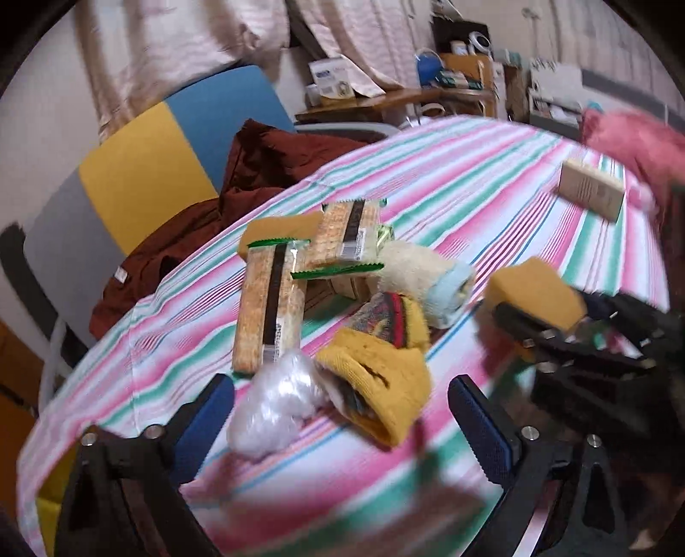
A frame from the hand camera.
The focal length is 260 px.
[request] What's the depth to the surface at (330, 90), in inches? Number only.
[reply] 34.9
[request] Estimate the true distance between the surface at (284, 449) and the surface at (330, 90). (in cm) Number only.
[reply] 126.1
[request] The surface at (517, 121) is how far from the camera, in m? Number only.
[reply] 1.544
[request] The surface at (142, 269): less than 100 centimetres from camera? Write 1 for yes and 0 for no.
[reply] 1
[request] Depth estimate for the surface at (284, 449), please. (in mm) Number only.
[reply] 140
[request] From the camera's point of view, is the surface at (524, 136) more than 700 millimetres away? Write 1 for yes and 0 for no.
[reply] 0
